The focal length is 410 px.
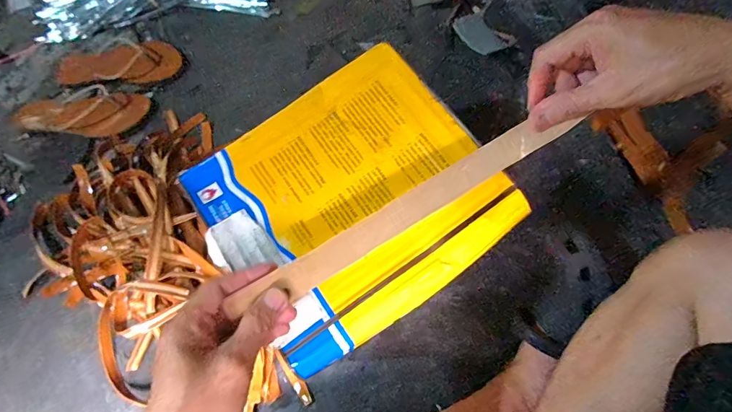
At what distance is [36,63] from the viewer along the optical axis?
80.9cm

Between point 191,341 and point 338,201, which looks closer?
point 191,341

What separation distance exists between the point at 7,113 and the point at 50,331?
457mm

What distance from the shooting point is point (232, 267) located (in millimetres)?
368

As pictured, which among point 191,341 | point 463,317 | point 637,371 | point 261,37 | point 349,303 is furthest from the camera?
point 261,37

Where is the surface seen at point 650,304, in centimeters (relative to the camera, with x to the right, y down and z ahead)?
(27.4, 9.5, 40.0)

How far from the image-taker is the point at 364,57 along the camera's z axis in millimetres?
424

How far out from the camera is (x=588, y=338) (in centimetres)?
43.8

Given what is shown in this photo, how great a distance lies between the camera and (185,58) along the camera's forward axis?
777 millimetres

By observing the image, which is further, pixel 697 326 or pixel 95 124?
pixel 95 124

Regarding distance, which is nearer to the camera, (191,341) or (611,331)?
(191,341)

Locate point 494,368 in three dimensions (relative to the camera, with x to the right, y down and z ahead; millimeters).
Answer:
(162, 204, 517)

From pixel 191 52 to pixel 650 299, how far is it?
2.688 feet

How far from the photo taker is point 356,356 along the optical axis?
1.817 feet

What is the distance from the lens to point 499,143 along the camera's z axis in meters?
0.35

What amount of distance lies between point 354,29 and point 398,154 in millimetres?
490

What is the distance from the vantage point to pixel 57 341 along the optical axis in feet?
1.95

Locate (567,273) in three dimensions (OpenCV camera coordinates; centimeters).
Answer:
(23.6, 7.9, 48.2)

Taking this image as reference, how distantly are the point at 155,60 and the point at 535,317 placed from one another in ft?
2.54

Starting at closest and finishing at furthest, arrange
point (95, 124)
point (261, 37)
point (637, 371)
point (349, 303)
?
point (349, 303) < point (637, 371) < point (95, 124) < point (261, 37)

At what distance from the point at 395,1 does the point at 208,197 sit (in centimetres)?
56.8

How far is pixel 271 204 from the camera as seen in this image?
1.293 ft

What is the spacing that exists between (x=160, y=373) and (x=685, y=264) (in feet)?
1.50
